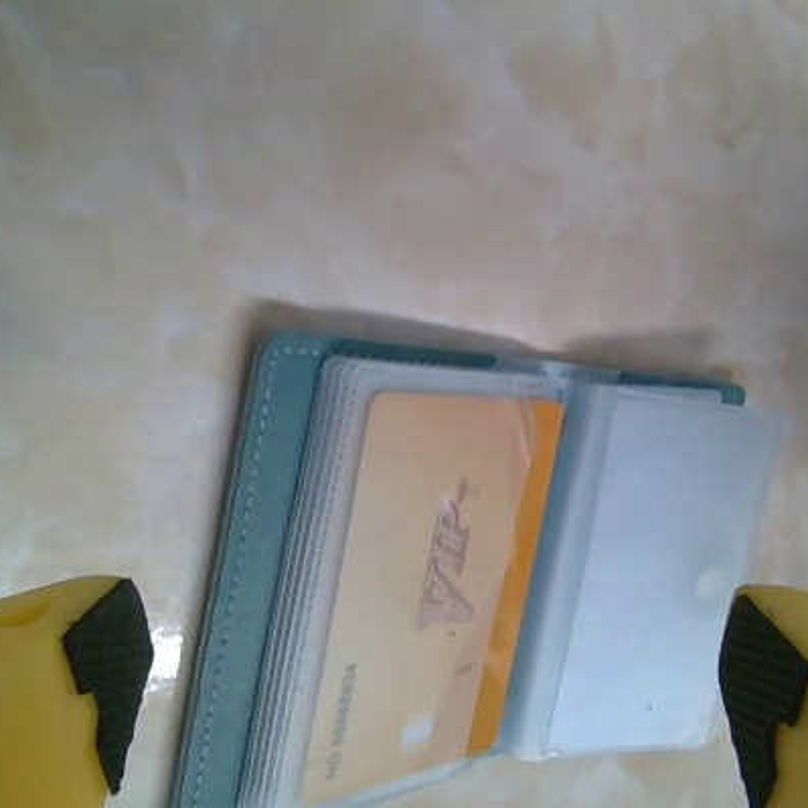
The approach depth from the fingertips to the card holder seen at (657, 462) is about 100 millimetres.
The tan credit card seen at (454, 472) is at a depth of 167 millimetres.
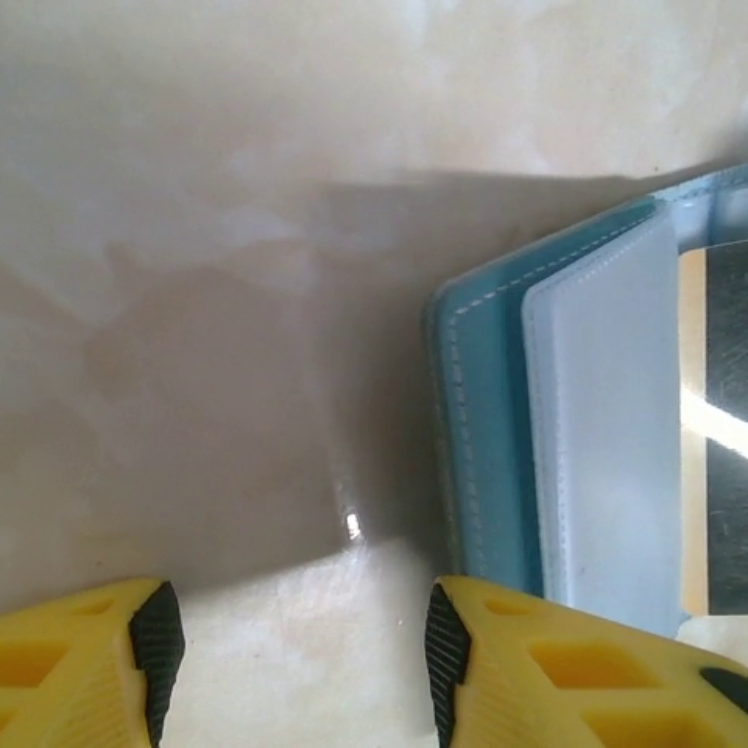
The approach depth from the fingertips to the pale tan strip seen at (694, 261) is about 39 millimetres.
